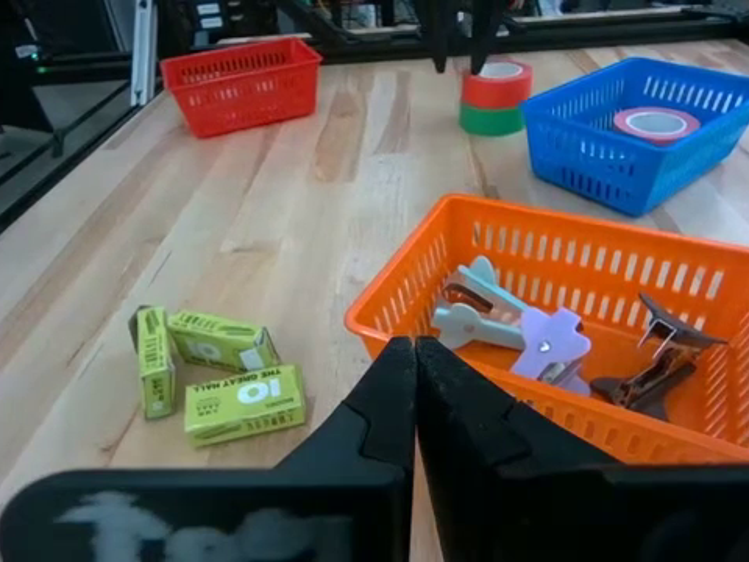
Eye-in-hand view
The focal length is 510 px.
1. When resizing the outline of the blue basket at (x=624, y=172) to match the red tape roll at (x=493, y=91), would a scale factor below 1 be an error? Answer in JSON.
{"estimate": "no"}
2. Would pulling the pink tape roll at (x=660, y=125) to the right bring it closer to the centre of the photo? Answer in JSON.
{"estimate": "no"}
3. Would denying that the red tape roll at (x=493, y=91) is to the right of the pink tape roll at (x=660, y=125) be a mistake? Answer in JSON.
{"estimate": "no"}
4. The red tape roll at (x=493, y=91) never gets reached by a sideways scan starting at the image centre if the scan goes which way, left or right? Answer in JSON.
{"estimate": "left"}
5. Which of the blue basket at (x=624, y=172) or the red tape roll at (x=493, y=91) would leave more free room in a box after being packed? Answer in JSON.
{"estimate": "the red tape roll"}
